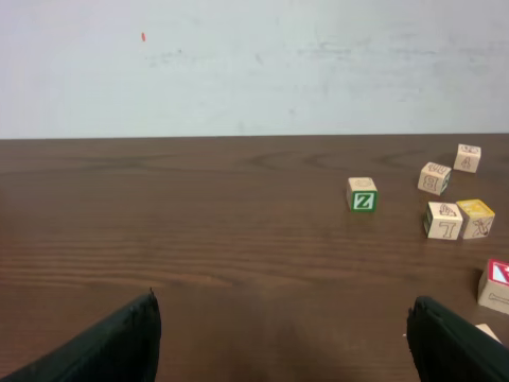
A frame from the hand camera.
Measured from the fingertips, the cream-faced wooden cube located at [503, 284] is 25.9 centimeters away.
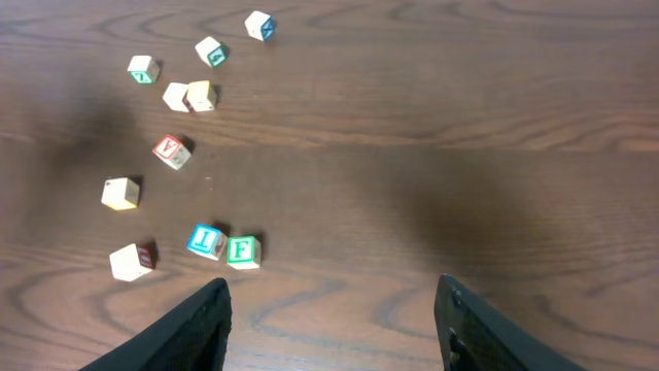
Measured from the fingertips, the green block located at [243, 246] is 29.5 centimeters away.
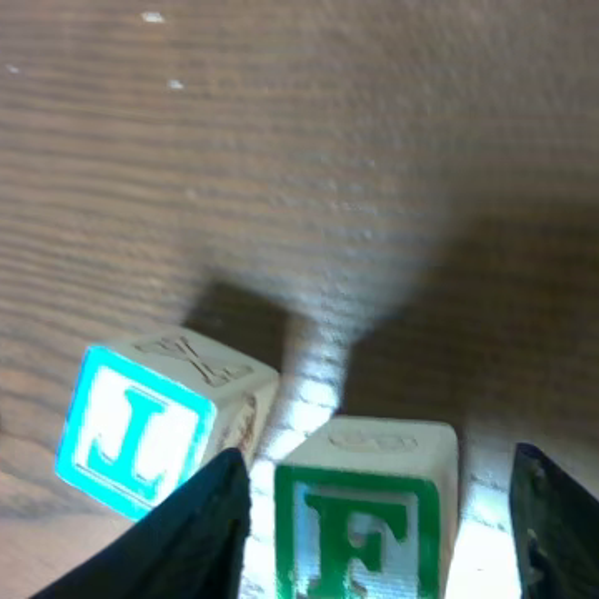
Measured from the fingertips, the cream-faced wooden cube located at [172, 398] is 4.0 centimeters away.
